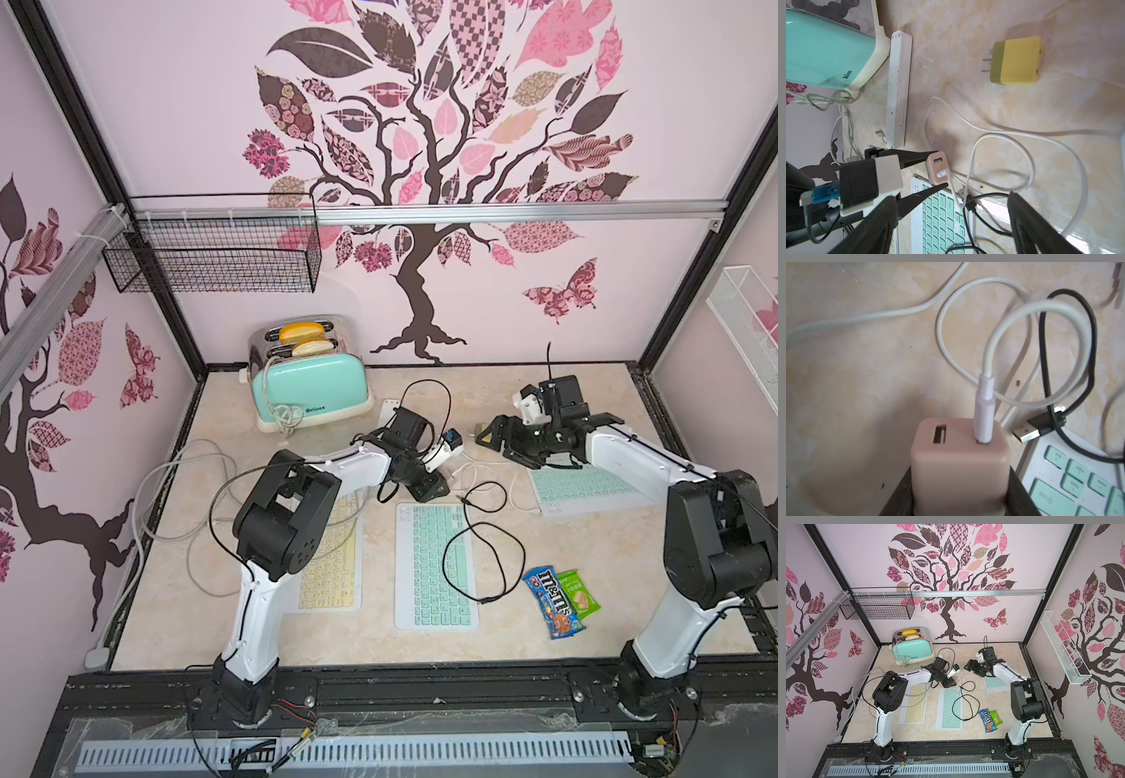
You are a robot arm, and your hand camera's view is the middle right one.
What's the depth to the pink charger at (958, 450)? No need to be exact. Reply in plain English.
6 cm from the camera.
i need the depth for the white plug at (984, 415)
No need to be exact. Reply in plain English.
6 cm from the camera.
